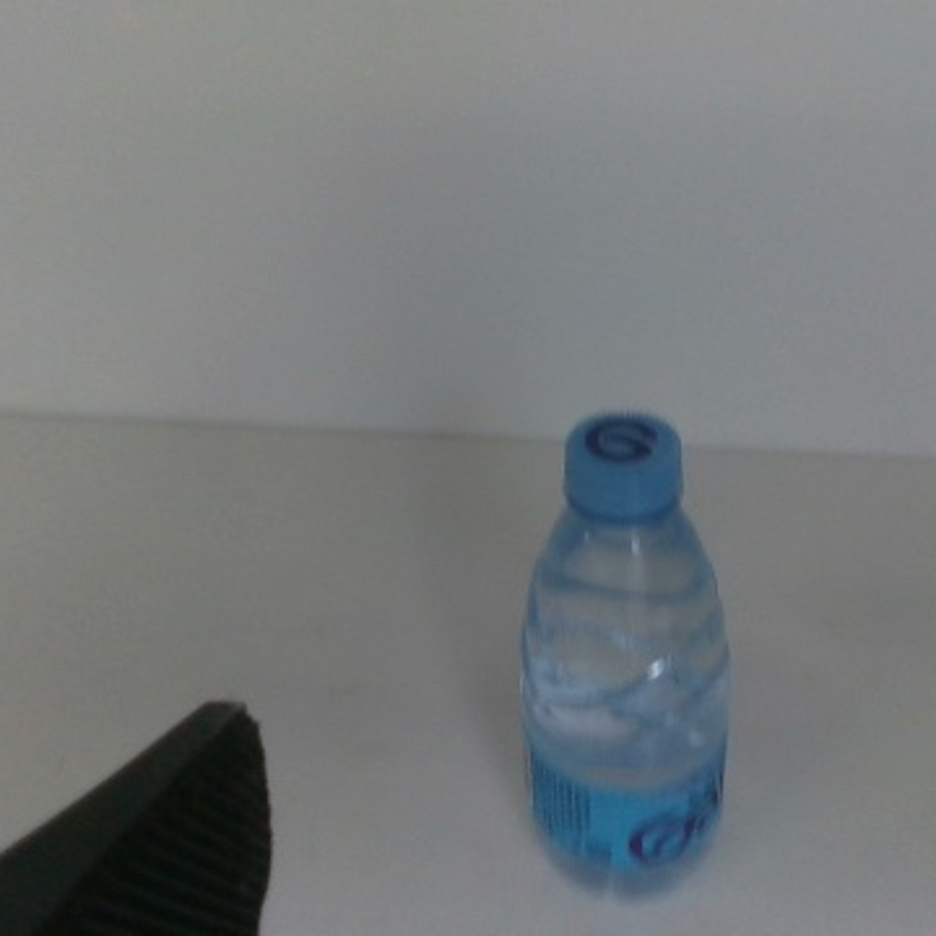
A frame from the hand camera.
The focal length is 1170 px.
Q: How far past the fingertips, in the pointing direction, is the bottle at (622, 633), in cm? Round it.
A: 19cm
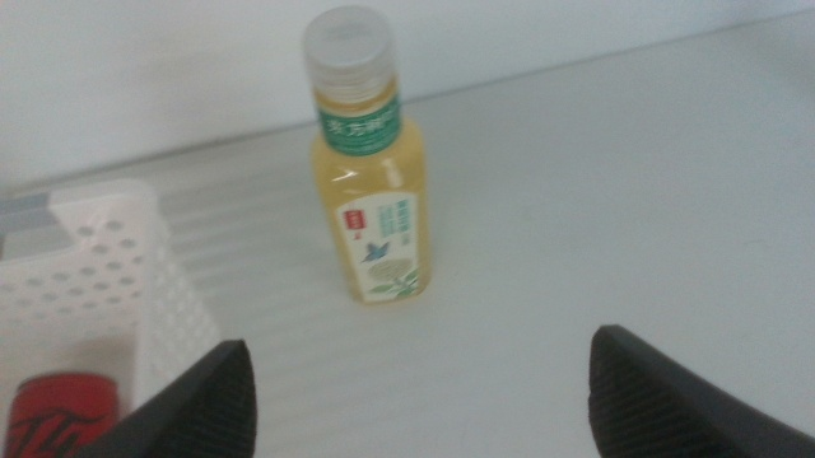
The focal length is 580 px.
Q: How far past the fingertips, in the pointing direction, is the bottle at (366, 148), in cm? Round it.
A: 17cm
